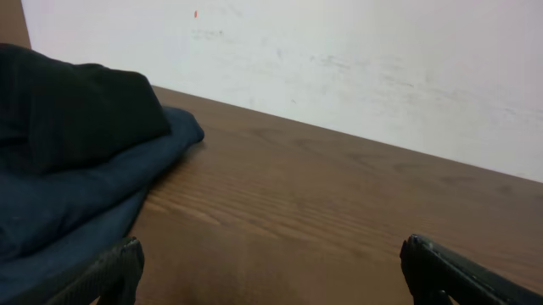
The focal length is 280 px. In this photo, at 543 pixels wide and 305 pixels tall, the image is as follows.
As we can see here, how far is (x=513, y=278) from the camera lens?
35.9cm

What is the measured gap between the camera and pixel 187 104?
22.61 inches

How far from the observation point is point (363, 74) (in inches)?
22.22

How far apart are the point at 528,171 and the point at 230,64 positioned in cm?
73.4

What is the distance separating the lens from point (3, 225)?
0.637 ft

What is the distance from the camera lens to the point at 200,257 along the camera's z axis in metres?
0.280

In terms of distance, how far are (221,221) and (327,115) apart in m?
0.378

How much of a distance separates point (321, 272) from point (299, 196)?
0.403 ft

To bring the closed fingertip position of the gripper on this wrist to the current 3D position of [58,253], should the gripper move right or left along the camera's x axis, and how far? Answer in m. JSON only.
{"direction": "left", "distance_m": 0.169}

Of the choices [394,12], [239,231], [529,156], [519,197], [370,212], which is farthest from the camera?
[529,156]

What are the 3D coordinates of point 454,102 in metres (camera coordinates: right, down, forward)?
(0.383, -0.108, 0.579)

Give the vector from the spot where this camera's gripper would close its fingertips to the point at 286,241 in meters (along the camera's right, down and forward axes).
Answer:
(0.016, 0.070, 0.229)

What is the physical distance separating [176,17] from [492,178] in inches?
29.91

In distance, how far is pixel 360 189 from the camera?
0.452 metres

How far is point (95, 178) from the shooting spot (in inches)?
9.96

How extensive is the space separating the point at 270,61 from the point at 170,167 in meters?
0.307

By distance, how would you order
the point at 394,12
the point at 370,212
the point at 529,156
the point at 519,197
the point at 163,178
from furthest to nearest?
the point at 529,156
the point at 519,197
the point at 394,12
the point at 370,212
the point at 163,178

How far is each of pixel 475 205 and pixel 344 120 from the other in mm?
294

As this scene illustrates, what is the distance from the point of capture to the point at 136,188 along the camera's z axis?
29.3cm

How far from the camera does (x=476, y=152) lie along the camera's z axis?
63.3 centimetres

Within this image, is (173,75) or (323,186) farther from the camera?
(173,75)

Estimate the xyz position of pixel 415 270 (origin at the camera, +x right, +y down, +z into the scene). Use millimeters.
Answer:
(45, 38, 88)

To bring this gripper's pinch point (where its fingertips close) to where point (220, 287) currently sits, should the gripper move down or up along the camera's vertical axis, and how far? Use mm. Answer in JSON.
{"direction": "down", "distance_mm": 93}

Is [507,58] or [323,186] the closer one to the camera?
[323,186]

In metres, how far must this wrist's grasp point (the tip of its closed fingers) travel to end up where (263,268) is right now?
0.210

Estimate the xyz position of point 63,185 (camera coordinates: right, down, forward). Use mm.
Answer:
(-177, 28, 229)

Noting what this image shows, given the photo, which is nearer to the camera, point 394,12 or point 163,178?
point 163,178
